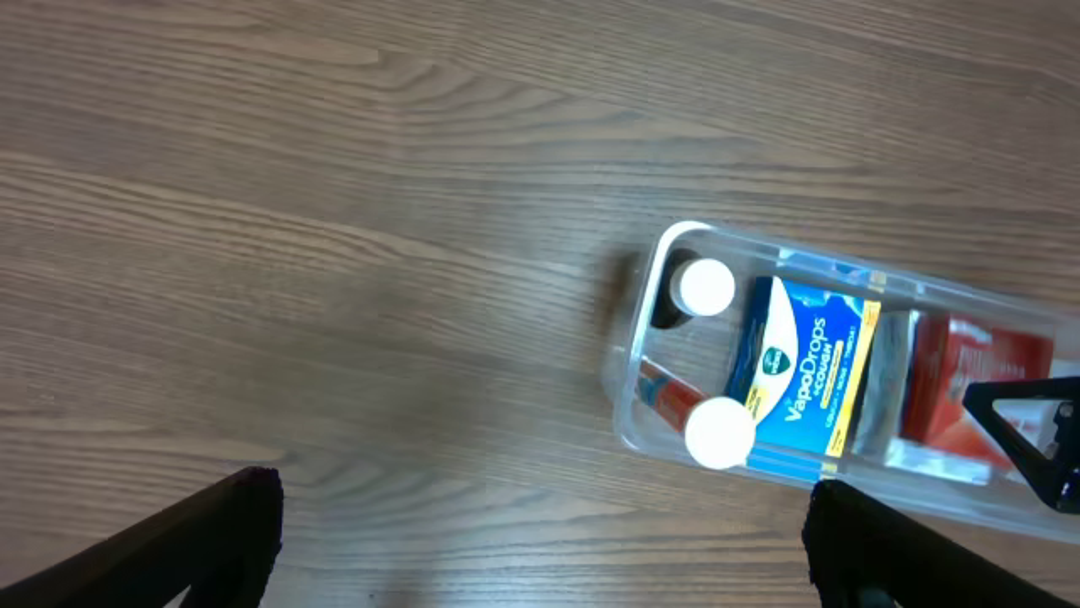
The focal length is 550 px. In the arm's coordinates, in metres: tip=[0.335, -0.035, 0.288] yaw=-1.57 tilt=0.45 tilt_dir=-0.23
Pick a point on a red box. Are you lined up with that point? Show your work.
Red box: at (969, 353)
Spot straight below the gripper: (496, 346)
Offset right in the picture ≈ 0.314 m
Offset up in the picture ≈ 0.001 m
Picture right, in the arm's axes = (cos(yaw), sin(yaw)) = (cos(-1.57), sin(-1.57)) = (0.001, -1.000)
Picture up, in the arm's axes = (-sin(yaw), cos(yaw)) = (1.000, 0.001)
Move = offset right · picture right + offset up · picture up = 0.314 · (0.001, -1.000) + 0.001 · (1.000, 0.001) = (0.001, -0.314) m
Target = tip + move = (0.335, -0.035) + (0.001, -0.314) = (0.336, -0.349) m
Length of the move = √(0.001² + (-0.314)²) = 0.314 m
Lined up (within 0.02 m)? 0.314 ≥ 0.02, so no
